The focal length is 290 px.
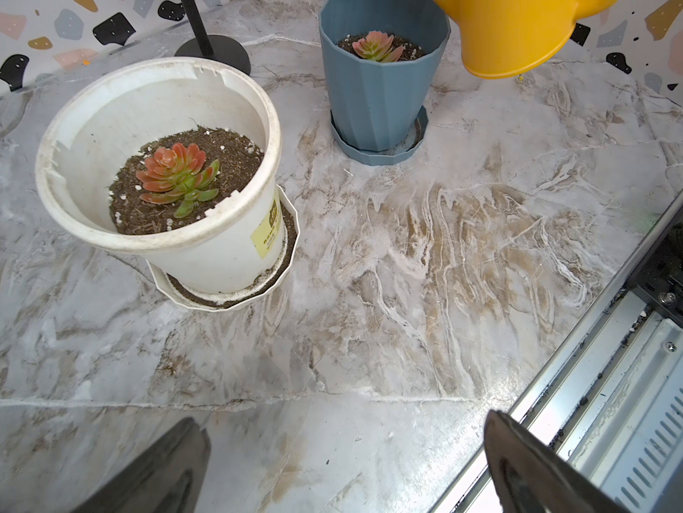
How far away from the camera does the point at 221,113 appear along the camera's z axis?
0.886 feet

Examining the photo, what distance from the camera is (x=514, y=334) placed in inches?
11.89

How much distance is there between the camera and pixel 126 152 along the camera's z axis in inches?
10.26

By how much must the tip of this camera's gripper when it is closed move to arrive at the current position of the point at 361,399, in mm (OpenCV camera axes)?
(18, 76, 180)

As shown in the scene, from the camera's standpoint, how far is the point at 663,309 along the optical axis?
31.0 cm

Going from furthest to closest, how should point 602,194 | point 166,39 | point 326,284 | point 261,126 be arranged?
point 166,39, point 602,194, point 326,284, point 261,126

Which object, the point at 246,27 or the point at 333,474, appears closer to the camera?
the point at 333,474

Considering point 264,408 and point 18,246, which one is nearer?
point 264,408

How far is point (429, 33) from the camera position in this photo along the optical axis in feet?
1.104

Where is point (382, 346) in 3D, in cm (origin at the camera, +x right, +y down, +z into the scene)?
(4.2, 8.7, 29.3)

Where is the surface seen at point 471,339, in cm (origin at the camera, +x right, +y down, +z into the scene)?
(13.8, 8.3, 29.9)

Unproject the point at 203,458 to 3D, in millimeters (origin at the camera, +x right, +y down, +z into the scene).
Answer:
(-45, 61, 91)

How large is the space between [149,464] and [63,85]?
1.867 feet

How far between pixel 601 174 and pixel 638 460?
0.324 m

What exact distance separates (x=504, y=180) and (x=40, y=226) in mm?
569

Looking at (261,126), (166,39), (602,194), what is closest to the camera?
(261,126)

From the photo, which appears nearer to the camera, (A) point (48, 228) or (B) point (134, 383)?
(B) point (134, 383)

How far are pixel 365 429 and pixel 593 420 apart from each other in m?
0.225

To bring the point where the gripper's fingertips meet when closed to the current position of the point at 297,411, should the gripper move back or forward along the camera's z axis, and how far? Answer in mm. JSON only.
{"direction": "forward", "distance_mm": 174}

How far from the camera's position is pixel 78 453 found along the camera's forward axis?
0.250 metres

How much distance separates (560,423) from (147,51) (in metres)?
0.709

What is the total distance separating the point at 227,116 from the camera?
0.892 ft

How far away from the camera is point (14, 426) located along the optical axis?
257mm

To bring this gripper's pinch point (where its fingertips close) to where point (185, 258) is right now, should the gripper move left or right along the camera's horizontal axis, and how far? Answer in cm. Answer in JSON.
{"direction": "left", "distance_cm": 11.9}

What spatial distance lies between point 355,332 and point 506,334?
0.535 ft

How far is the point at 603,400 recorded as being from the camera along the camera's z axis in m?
0.279

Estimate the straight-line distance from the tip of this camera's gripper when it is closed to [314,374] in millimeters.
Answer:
197
